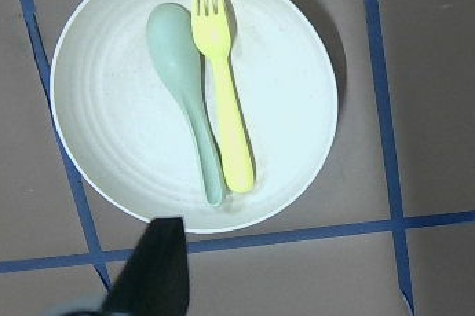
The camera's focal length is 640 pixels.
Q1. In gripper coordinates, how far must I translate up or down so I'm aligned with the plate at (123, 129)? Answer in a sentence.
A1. Move the gripper 0.063 m down.

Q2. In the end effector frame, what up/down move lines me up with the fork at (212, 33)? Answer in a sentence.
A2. The fork is 0.010 m up.

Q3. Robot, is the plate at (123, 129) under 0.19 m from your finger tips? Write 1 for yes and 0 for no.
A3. 0

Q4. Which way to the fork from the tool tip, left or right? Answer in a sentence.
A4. I'd say left.

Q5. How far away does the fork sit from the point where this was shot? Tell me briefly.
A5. 0.431 m.

